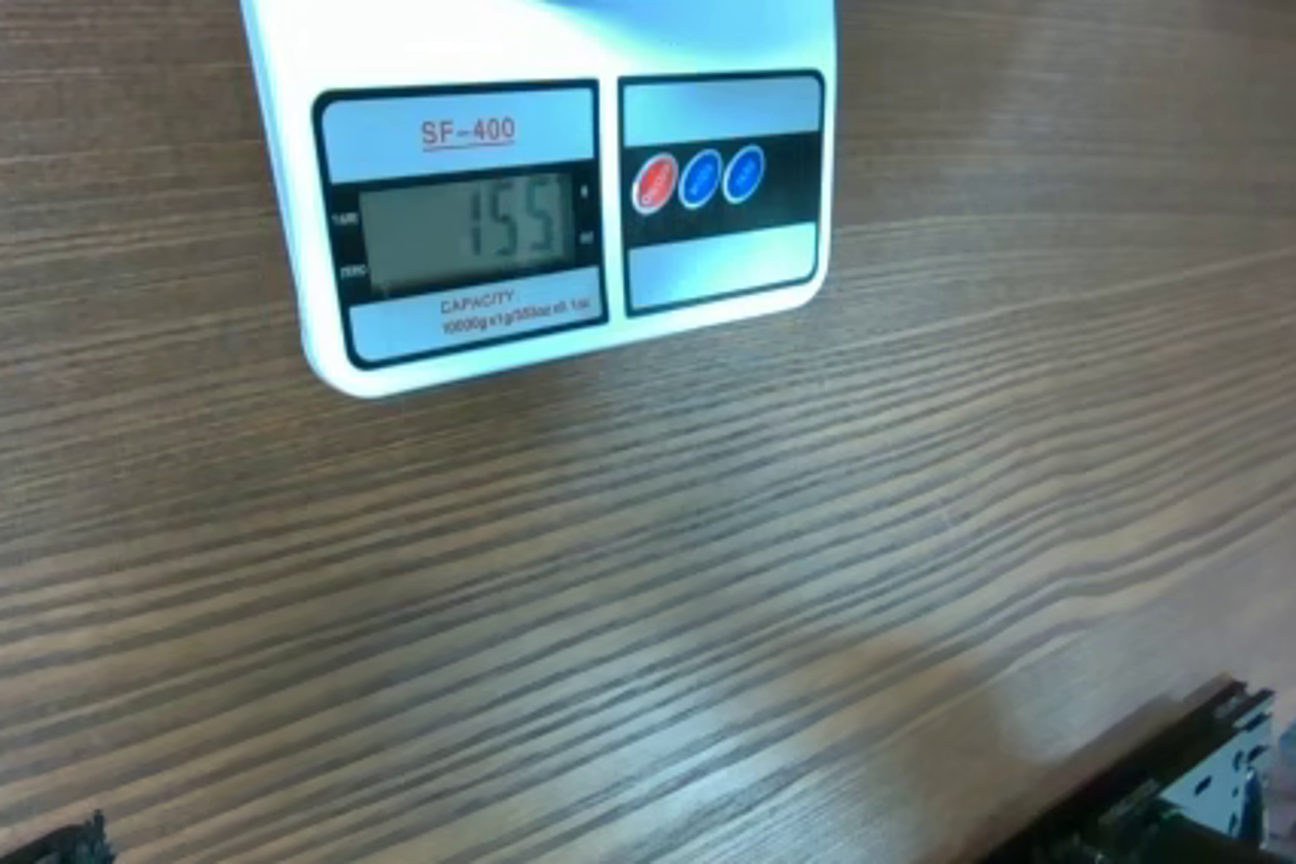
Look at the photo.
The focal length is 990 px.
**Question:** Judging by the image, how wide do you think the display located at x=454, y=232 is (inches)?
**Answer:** ~0.8 inches

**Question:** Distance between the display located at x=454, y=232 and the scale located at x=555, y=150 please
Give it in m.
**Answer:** ~0.030 metres

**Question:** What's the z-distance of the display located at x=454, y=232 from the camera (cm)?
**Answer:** ~21.2 centimetres

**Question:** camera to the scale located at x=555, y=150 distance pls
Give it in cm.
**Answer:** ~22.0 centimetres

